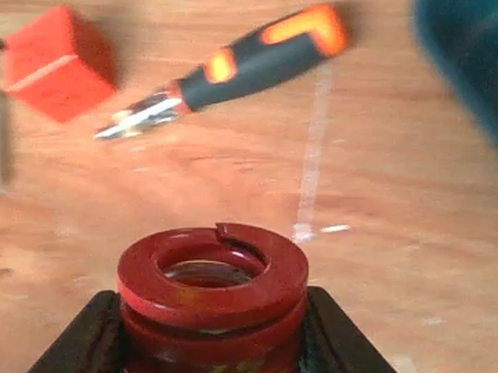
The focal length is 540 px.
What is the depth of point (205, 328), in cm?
7.3
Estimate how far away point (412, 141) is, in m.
0.302
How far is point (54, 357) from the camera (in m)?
0.068
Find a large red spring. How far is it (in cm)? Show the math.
Location: (212, 297)
Opposite edges: (130, 343), (300, 343)
Apparent size = 300 - 130 = 170 px
Actual size ≈ 2.6 cm
Depth = focal length × actual size / apparent size = 540 × 2.6 / 170 = 8.3 cm
